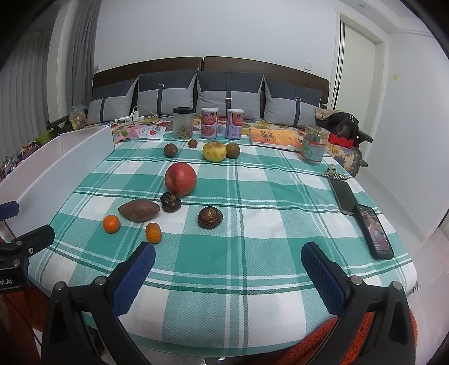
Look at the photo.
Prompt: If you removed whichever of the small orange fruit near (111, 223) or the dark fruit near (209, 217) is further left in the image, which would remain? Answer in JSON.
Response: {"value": "the dark fruit"}

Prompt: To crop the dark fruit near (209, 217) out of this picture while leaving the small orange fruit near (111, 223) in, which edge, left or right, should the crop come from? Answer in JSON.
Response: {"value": "right"}

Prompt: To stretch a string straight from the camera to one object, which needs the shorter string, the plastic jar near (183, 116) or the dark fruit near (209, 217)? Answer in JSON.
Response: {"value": "the dark fruit"}

